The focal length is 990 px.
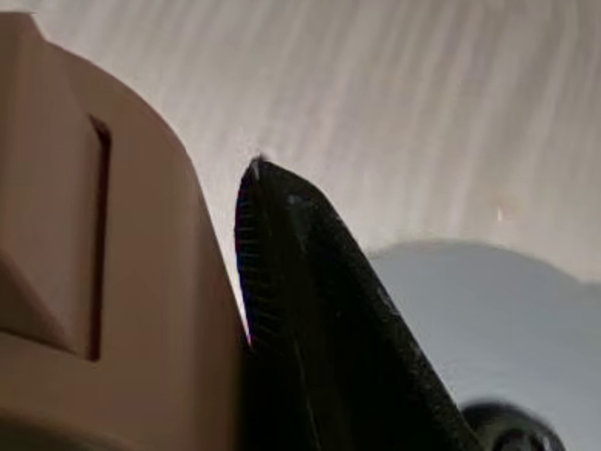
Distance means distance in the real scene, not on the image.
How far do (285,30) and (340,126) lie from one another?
0.130 feet

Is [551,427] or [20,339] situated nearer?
[20,339]

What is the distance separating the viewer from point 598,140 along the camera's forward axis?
37.9 cm

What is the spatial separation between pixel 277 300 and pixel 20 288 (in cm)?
3.6

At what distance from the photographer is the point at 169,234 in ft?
0.285

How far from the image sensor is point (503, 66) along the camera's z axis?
37.6 centimetres

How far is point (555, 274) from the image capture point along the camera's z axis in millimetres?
333

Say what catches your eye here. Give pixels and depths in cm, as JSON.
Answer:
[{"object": "white base disc", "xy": [557, 440], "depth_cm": 30.8}]

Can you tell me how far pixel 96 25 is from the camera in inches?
13.02

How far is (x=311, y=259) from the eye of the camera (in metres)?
0.102

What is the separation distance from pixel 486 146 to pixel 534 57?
0.044m

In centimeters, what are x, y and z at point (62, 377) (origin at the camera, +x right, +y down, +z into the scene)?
(-1.7, 1.1, 7.1)

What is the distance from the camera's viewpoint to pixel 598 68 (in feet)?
1.279

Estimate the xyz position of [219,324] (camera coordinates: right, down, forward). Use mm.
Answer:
(-8, 9, 93)

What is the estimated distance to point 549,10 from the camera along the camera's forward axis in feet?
1.285

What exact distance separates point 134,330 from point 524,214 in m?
0.290

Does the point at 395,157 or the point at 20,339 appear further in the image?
the point at 395,157
